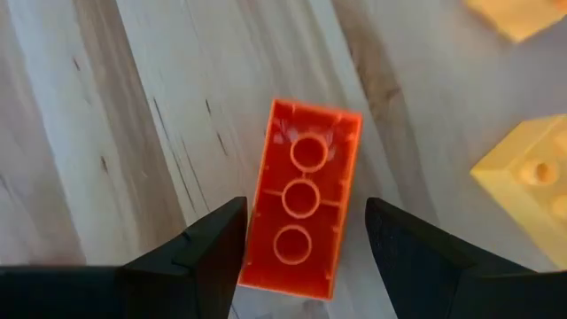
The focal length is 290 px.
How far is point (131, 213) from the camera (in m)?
0.119
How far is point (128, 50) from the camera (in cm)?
12.1
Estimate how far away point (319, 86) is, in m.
0.122
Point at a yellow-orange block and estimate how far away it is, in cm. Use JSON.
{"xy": [520, 172], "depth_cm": 10.1}
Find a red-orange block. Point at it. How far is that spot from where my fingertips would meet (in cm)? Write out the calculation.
Where the fingertips would meet: pixel (312, 212), depth ≈ 11.0 cm
Red-orange block: pixel (296, 217), depth ≈ 9.4 cm
Ahead = object depth - fingertip depth = 9.4 - 11.0 = -1.6 cm
Right of the fingertips ≈ -0.7 cm
Down from the fingertips ≈ -0.1 cm
Straight-line distance = √(ahead² + right² + down²) = √((-1.6)² + (-0.7)² + (-0.1)²) = 1.7 cm
